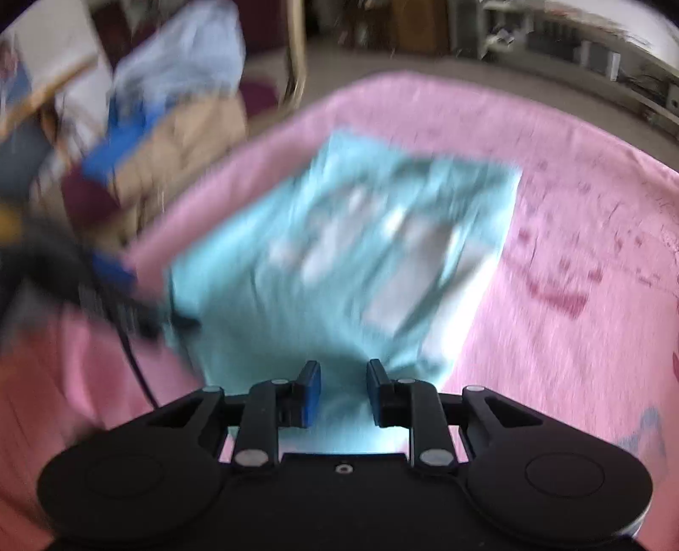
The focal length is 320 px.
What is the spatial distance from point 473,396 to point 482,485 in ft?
0.136

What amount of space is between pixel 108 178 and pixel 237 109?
188 mm

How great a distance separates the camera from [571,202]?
0.233 meters

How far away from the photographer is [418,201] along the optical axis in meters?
0.230

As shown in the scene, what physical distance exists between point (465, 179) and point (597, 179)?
0.190 meters

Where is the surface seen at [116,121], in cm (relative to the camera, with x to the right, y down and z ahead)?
(-42.6, -32.1, 40.4)

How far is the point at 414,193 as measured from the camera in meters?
0.234

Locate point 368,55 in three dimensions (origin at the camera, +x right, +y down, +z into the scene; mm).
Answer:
(170, -1822, 1909)

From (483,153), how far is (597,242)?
0.500 ft

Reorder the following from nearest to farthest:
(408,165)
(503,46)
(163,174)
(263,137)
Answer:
(408,165) < (163,174) < (263,137) < (503,46)

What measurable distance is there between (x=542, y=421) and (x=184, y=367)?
21.0cm

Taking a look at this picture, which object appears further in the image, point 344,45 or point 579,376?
point 344,45

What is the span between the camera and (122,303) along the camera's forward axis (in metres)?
0.133

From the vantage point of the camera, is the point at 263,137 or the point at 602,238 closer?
the point at 602,238

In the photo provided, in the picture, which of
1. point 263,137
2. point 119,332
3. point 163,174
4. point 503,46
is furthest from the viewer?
point 503,46

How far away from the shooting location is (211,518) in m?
0.039

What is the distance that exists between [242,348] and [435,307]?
119 millimetres

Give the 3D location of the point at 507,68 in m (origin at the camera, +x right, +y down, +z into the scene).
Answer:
(1.098, -1.532, 1.531)

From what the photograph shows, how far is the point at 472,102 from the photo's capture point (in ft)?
1.215

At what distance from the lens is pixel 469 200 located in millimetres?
212

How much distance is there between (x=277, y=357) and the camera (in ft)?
0.588

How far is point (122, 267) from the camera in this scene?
0.234 metres

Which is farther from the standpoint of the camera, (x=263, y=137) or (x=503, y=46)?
(x=503, y=46)
